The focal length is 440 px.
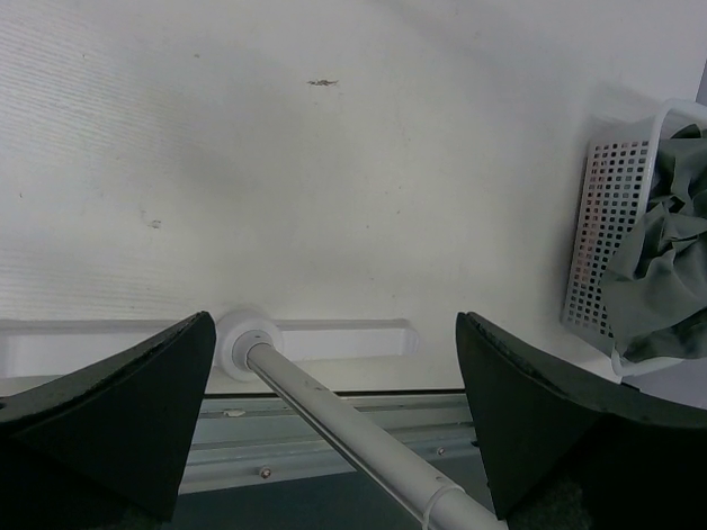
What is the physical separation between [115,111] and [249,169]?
10.5 cm

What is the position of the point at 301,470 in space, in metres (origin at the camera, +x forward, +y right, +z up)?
(0.453, -0.054, -0.213)

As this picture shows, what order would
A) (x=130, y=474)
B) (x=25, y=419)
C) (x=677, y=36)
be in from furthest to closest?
(x=677, y=36), (x=130, y=474), (x=25, y=419)

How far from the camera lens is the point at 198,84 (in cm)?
33.7

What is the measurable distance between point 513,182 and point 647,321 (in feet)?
0.759

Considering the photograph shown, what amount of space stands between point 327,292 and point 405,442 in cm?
23.0

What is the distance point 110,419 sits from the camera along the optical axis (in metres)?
0.085

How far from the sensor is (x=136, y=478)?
3.74 inches

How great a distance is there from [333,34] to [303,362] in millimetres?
303

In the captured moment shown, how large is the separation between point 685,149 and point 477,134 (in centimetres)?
28.8

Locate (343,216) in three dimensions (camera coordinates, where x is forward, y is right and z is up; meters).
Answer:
(0.426, -0.009, 0.046)

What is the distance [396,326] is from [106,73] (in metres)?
0.335

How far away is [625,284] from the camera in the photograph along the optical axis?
522mm

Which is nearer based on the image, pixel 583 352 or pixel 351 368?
pixel 351 368

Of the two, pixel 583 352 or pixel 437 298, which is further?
pixel 583 352

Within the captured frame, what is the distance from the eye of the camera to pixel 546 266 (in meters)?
0.612

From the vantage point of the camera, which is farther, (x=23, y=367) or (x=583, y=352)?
(x=583, y=352)

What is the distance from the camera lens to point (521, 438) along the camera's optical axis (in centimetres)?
9.4

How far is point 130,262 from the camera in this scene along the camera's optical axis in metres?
0.333

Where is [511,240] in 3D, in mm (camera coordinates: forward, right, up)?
(563, 201, 31)

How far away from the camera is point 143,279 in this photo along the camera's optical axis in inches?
13.39

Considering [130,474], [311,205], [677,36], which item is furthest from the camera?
[677,36]

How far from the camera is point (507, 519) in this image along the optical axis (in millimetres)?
103
